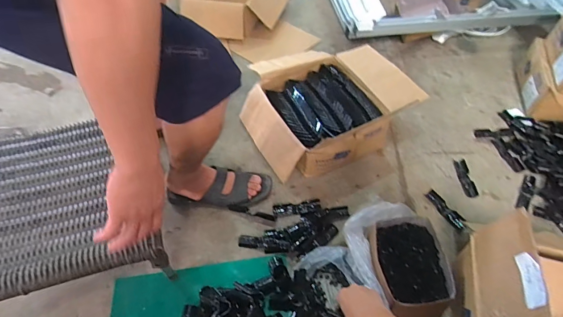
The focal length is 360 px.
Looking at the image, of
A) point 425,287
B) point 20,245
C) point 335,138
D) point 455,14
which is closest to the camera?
point 20,245

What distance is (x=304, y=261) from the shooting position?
2.764 feet

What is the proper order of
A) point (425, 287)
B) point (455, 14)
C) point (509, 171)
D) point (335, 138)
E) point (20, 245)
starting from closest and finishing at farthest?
point (20, 245) → point (425, 287) → point (335, 138) → point (509, 171) → point (455, 14)

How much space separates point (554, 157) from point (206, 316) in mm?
1039

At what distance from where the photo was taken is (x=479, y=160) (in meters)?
1.045

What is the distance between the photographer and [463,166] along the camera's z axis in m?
1.038

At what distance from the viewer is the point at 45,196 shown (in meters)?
0.750

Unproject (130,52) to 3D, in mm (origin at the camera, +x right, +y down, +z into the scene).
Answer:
(-166, -116, 391)

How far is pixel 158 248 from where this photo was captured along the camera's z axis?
678 millimetres

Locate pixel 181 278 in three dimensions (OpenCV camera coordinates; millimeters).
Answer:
(-229, 277, 818)

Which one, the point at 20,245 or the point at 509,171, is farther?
the point at 509,171

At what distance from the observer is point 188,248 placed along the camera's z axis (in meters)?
0.896

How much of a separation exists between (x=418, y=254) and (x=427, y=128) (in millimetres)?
469

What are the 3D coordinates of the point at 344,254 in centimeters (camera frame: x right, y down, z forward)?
(14.6, 22.1, 82.3)

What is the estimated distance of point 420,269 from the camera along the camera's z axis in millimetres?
804

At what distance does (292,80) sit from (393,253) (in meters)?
0.602

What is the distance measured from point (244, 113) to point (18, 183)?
0.599 metres

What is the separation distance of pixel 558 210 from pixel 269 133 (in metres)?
0.794

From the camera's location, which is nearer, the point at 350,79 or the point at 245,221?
the point at 245,221

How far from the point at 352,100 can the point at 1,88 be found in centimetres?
121.6

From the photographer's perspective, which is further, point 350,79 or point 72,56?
point 350,79

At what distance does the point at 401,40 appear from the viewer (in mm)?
1388

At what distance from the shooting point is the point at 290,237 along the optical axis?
0.886 metres
